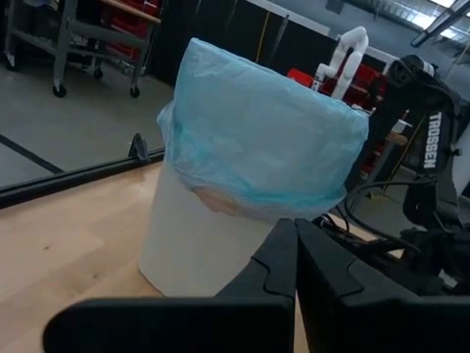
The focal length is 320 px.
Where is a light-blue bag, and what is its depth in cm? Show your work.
Position in the image: (264, 140)
Opposite edges: (233, 199), (284, 77)
Size in the image = √((284 − 233)² + (199 − 77)²) = 132 px
Real size ≈ 11.5 cm
Depth = focal length × real size ÷ size in the image = 320 × 11.5 ÷ 132 = 27.9 cm
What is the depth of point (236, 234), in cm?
33.1
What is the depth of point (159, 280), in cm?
37.4
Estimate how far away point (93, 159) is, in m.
2.233
